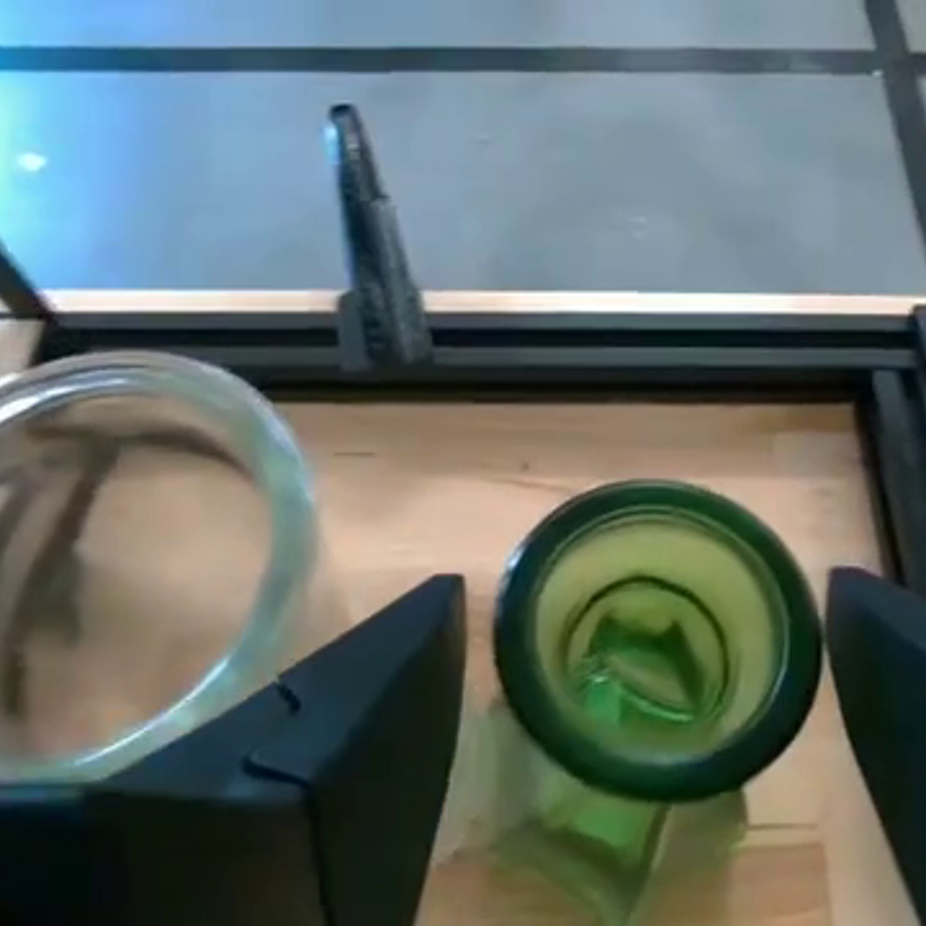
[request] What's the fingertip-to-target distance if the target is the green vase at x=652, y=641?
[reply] It's 6 mm.
